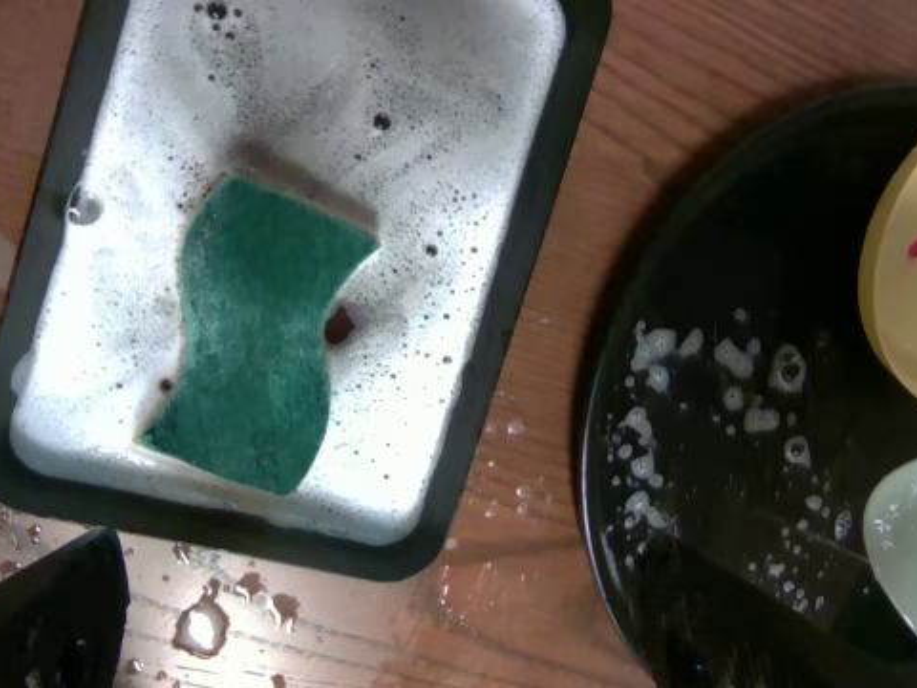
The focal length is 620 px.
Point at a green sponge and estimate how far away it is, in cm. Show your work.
Pixel: (272, 255)
Edges: (216, 475), (291, 200)
Span in pixels = √((291 − 216)² + (475 − 200)²) = 285 px
Actual span ≈ 11.4 cm
Distance from the camera = focal length × actual span / span in pixels = 620 × 11.4 / 285 = 24.8 cm
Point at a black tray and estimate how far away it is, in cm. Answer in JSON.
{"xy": [56, 497], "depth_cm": 24.2}
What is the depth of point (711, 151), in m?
0.312
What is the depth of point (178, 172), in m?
0.251
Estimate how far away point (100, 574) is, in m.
0.088
